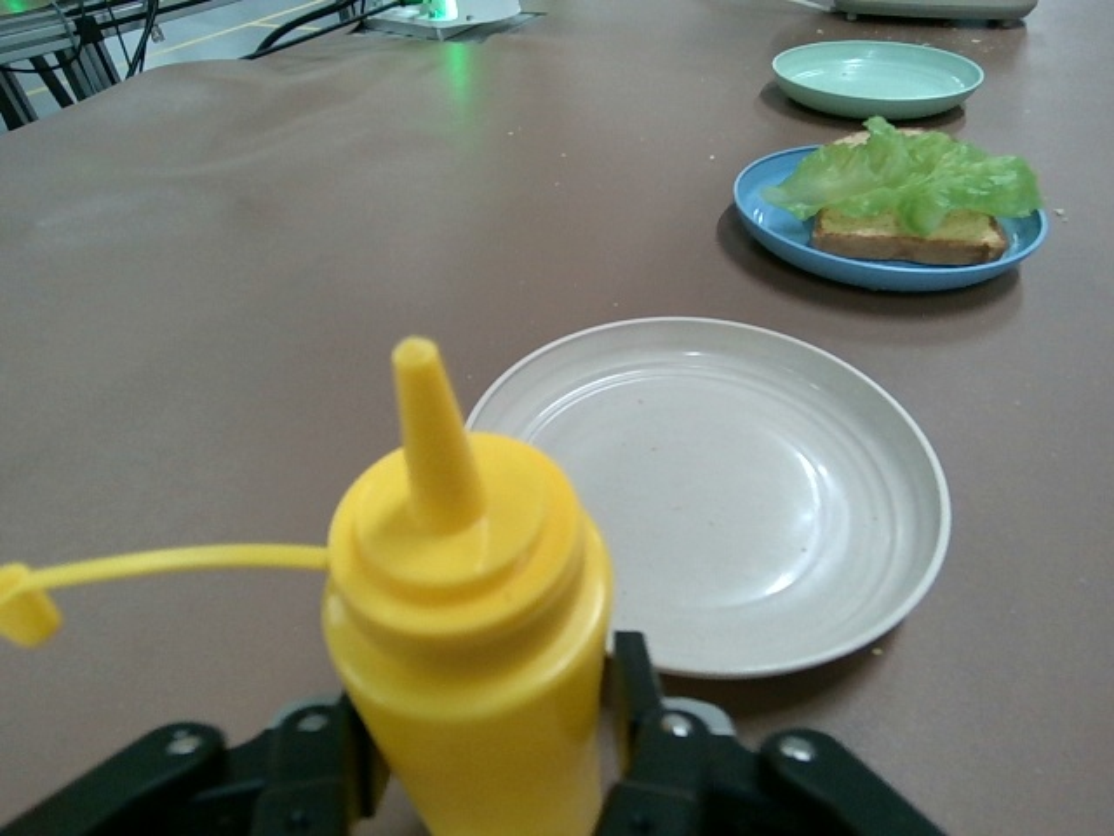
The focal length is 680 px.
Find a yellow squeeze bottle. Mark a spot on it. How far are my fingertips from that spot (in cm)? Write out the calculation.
Where the fingertips would meet: at (516, 666), depth ~ 16.4 cm
Yellow squeeze bottle: at (465, 608), depth ~ 9.2 cm
Ahead = object depth - fingertip depth = 9.2 - 16.4 = -7.2 cm
Right of the fingertips ~ -0.2 cm
Down from the fingertips ~ -3.4 cm
Straight-line distance = sqrt(ahead**2 + right**2 + down**2) = sqrt((-7.2)**2 + (-0.2)**2 + (-3.4)**2) = 8.0 cm
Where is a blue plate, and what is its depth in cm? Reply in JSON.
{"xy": [1019, 230], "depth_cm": 43.7}
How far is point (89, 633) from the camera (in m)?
0.255
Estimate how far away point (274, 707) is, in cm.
23.2
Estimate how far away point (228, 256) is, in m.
0.471
